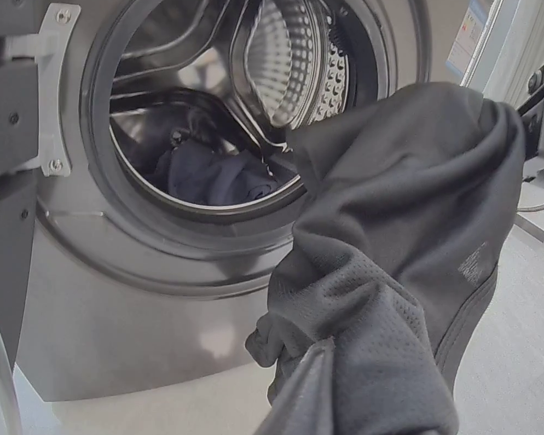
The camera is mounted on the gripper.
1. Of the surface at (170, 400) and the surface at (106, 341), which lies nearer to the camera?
The surface at (106, 341).
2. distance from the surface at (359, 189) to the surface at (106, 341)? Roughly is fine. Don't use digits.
Thirty-eight centimetres.
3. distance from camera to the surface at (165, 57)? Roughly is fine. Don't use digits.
Forty-three centimetres.
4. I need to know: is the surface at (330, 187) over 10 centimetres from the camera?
Yep.
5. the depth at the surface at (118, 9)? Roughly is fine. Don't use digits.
Sixteen centimetres.
